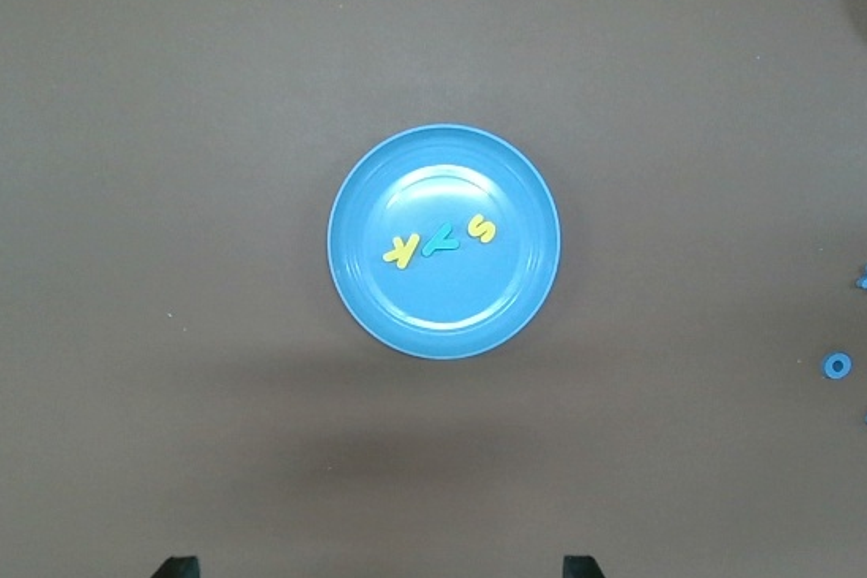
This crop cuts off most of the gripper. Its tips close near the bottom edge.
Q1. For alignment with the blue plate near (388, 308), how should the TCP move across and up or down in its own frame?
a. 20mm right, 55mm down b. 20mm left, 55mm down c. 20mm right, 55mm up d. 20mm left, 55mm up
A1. d.

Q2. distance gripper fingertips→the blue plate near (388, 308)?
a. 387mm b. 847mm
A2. a.

